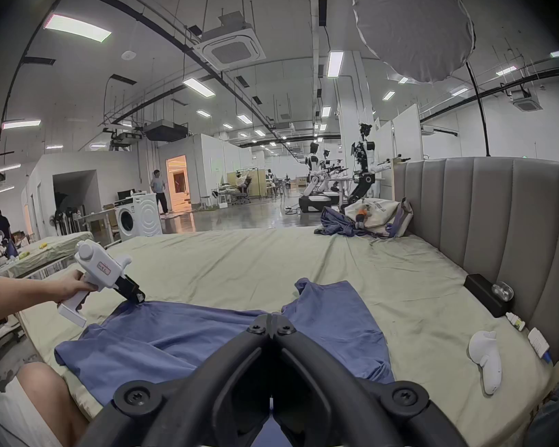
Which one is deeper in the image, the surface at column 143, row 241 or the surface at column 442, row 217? It would be the surface at column 143, row 241.
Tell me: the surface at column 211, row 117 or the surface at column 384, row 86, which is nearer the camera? Pretty sure it's the surface at column 384, row 86.
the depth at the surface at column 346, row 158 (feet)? It's roughly 18.3 feet from the lens.
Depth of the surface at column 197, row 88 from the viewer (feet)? 12.7 feet, roughly.
